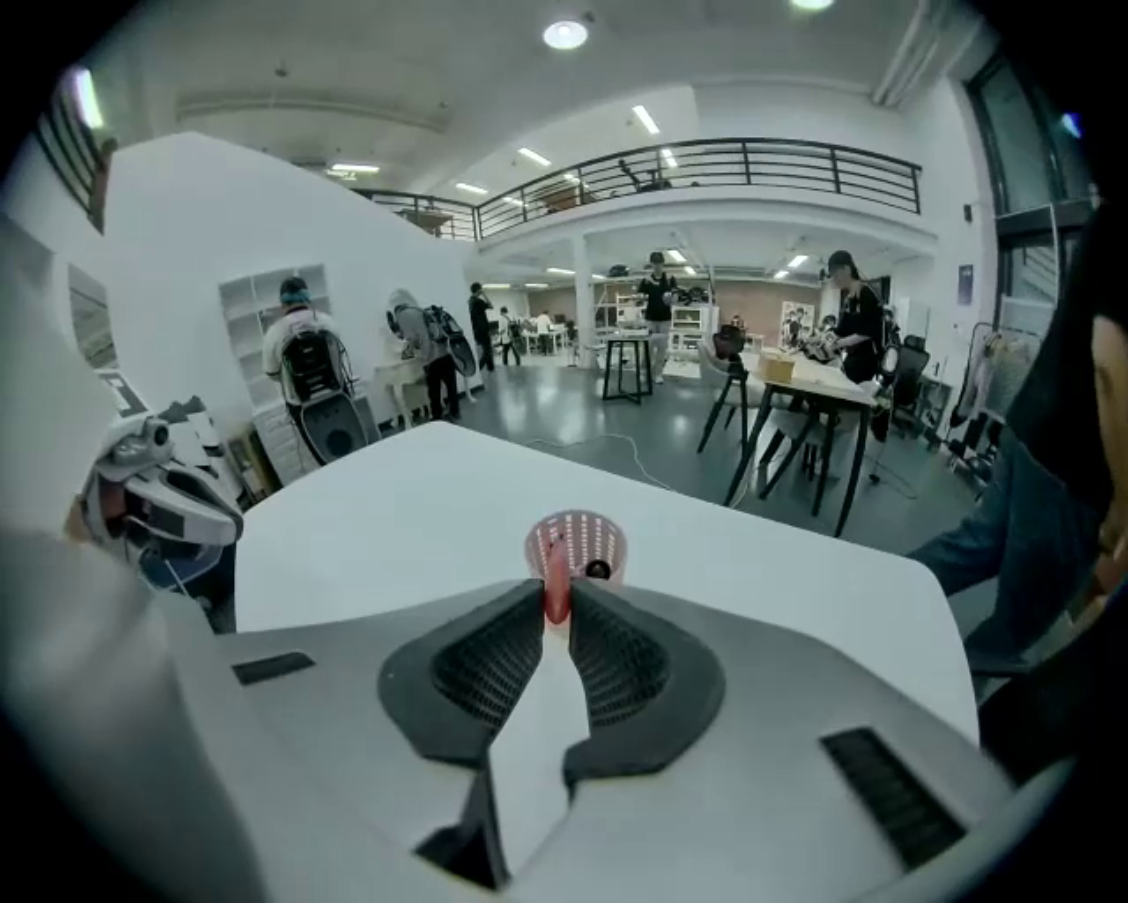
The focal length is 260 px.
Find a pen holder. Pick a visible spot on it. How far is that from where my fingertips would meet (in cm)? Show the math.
Where the fingertips would meet: pixel (543, 570), depth ~ 10.7 cm
Pen holder: pixel (578, 545), depth ~ 24.2 cm
Ahead = object depth - fingertip depth = 24.2 - 10.7 = 13.5 cm
Right of the fingertips ~ 2.5 cm
Down from the fingertips ~ 4.2 cm
Straight-line distance = sqrt(ahead**2 + right**2 + down**2) = sqrt(13.5**2 + 2.5**2 + 4.2**2) = 14.4 cm
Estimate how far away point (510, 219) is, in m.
4.033
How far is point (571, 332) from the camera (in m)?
4.904
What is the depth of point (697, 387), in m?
3.473
